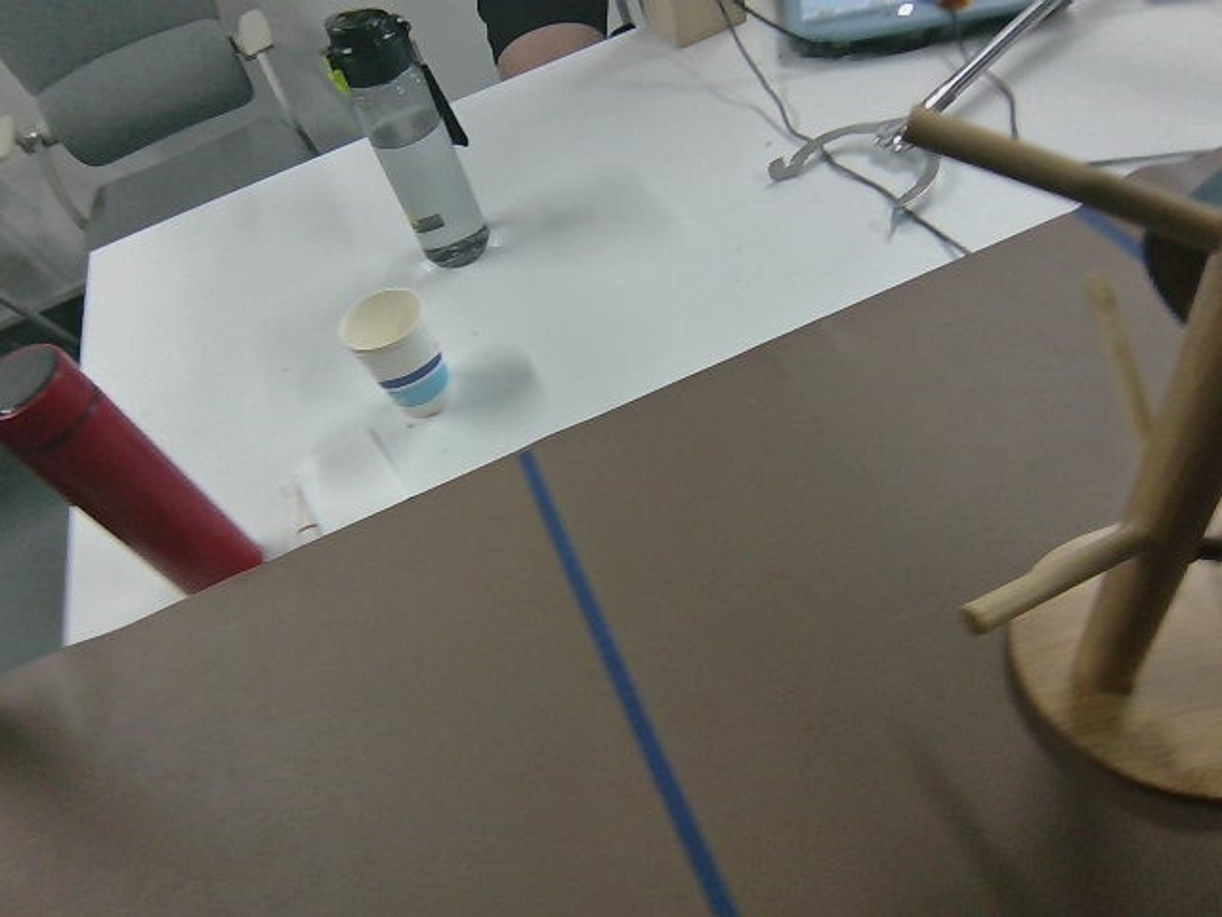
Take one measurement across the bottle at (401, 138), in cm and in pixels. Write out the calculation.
Physical size ≈ 6.7 cm
Edges: (375, 151), (444, 118)
Apparent size = sqrt((444 - 375)^2 + (151 - 118)^2) = 76 px
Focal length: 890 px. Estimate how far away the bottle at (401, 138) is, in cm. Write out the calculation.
Distance = focal length * physical size / apparent size = 890 * 6.7 / 76 = 78.5 cm
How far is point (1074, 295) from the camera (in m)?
0.53
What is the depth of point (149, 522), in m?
0.58
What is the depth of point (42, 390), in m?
0.51
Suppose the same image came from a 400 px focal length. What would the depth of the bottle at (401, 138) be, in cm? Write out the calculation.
Distance = focal length * physical size / apparent size = 400 * 6.7 / 76 = 35.3 cm
